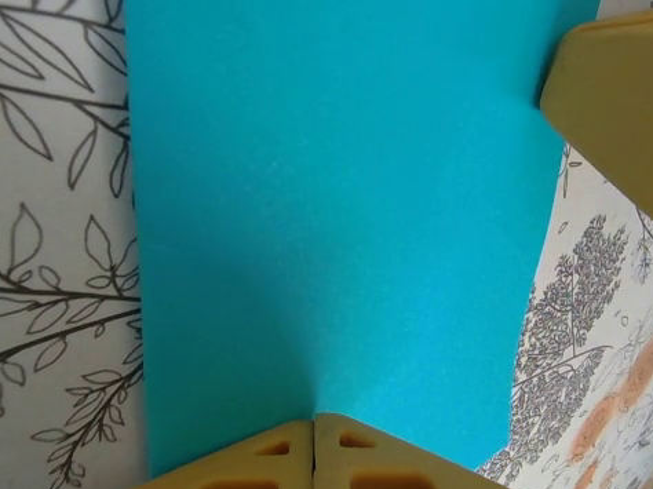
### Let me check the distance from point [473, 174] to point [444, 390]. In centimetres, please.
5.0

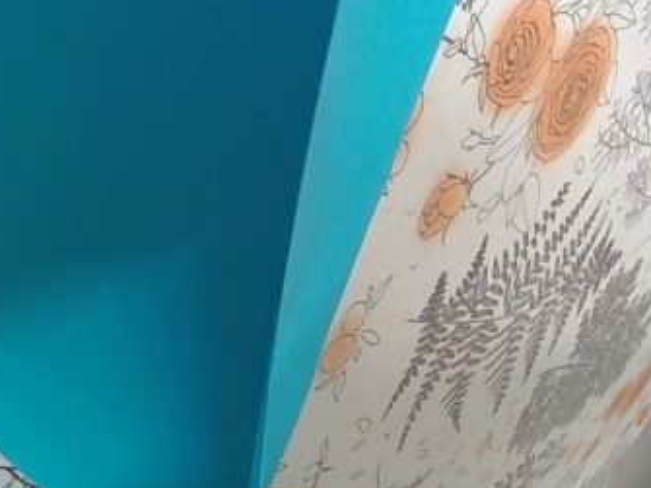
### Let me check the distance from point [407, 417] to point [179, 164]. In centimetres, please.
18.1

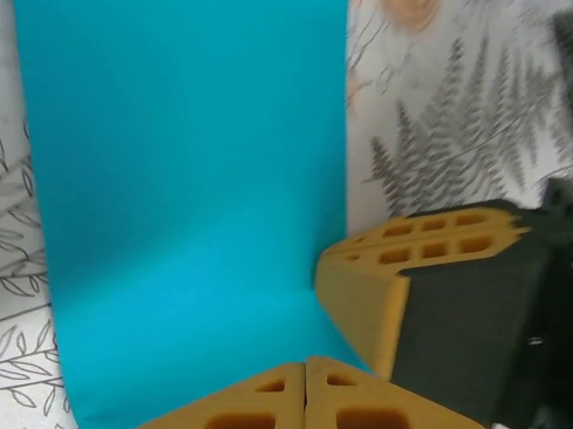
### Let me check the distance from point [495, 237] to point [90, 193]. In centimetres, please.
11.0

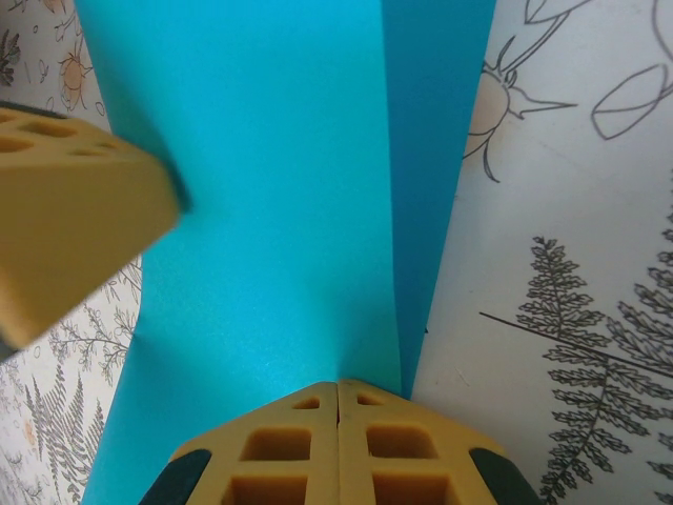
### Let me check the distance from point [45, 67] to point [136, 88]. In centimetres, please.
7.8

